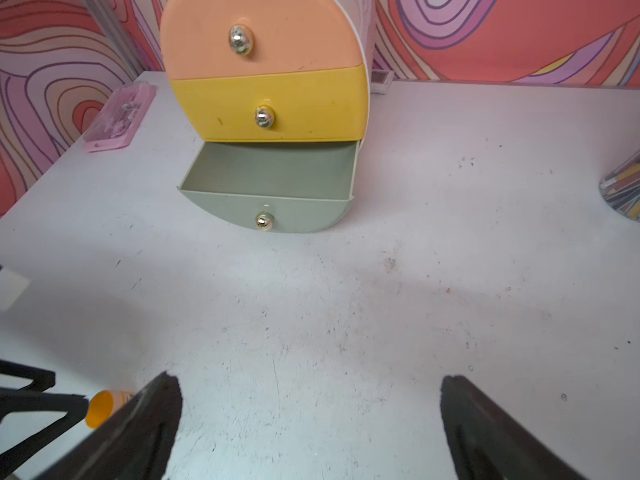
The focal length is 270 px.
From the image, estimate how long the yellow drawer at (318, 102) really is. A rough figure will do. Reply in plain English.

About 23 cm.

Please compute the straight-line distance between the yellow drawer at (318, 102) and the grey-green drawer at (259, 198). A rough figure will do. Reply in plain English.

~12 cm

How far is the grey-green drawer at (259, 198) from where the picture was taken? A rough figure will do. Reply in plain English.

Its depth is about 32 cm.

In the real world, how wide is the yellow drawer at (318, 102)? A rough figure will do. Reply in plain English.

I'd put it at 8 cm.

